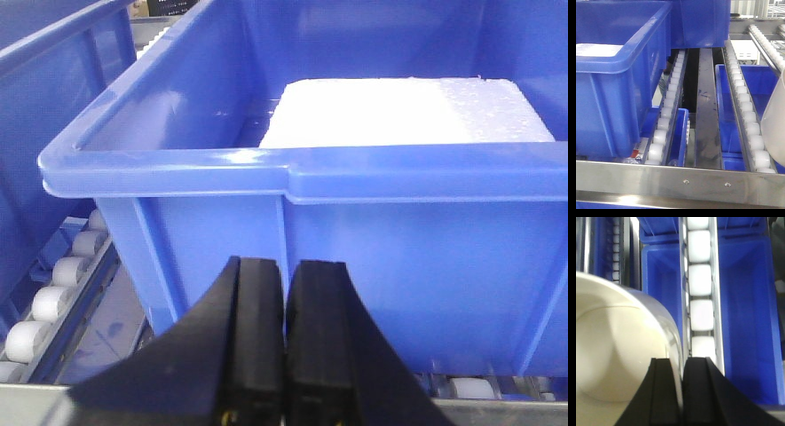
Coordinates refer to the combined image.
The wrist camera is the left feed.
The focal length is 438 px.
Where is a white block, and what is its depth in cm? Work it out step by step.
Pixel: (403, 110)
Opposite edges: (273, 115), (533, 108)
Apparent span = sqrt((533 - 273)^2 + (115 - 108)^2) = 260 px
Actual span: about 24.0 cm
Distance = focal length * actual span / apparent span = 438 * 24.0 / 260 = 40.4 cm
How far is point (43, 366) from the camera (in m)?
0.298
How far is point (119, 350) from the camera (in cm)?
30.0
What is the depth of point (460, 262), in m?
0.221
